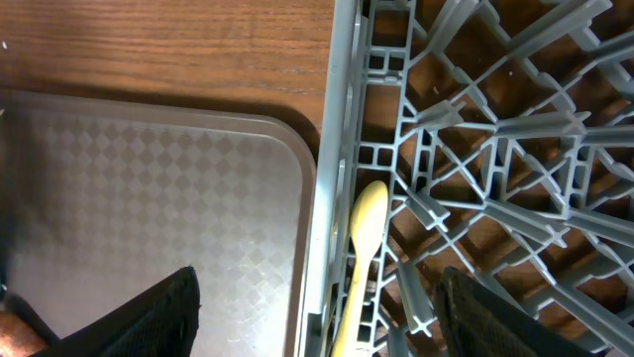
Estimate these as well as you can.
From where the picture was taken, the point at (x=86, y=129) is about 28.1 cm away.
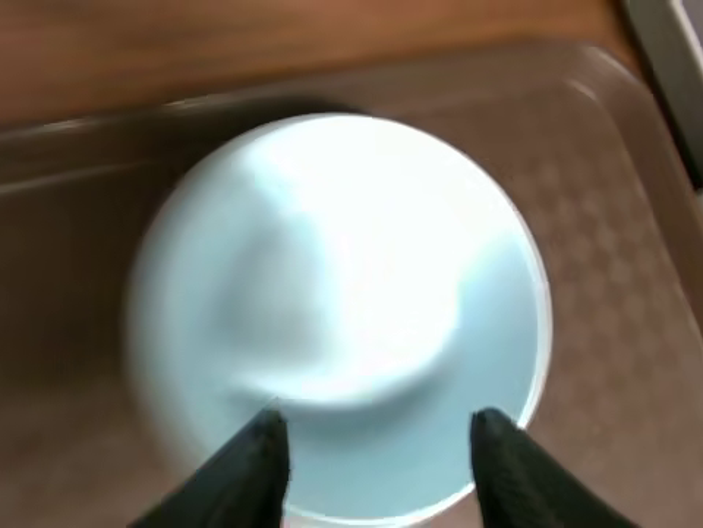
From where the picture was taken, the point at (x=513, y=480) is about 6.8 cm away.
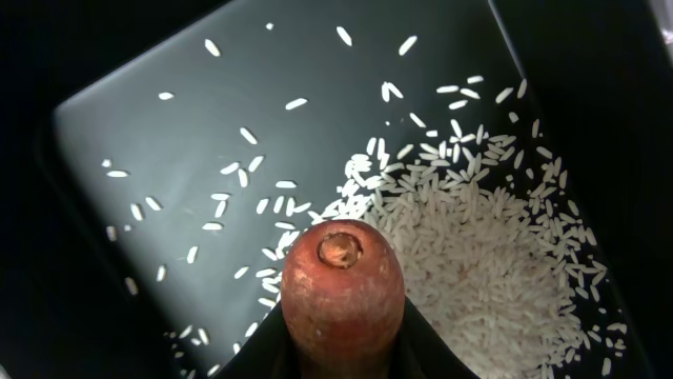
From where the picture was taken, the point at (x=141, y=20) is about 11.2 cm away.
